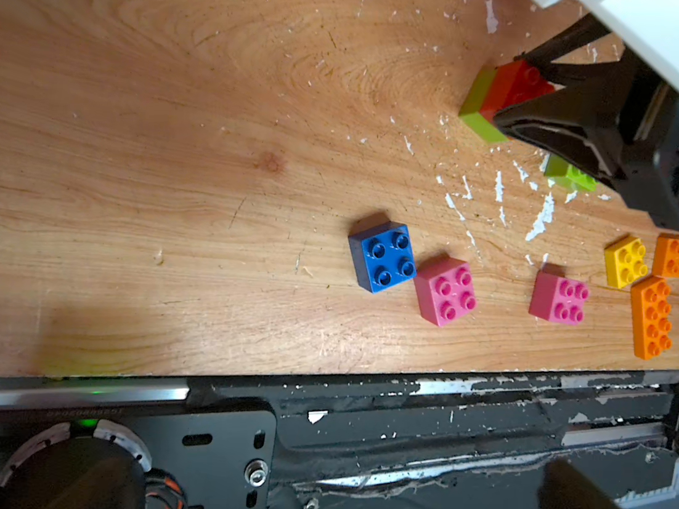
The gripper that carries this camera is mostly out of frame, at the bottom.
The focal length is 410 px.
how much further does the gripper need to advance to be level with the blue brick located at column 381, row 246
152 millimeters
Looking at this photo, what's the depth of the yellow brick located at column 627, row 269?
342 millimeters
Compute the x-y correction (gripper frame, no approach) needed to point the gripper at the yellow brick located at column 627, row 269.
right by 245 millimeters, down by 82 millimeters
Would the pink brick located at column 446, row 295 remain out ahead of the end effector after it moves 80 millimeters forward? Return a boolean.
true
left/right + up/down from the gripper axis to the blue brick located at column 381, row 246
right by 29 millimeters, down by 20 millimeters
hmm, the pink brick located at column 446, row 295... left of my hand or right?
right
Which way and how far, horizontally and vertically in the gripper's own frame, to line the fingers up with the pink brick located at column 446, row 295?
right by 73 millimeters, down by 55 millimeters
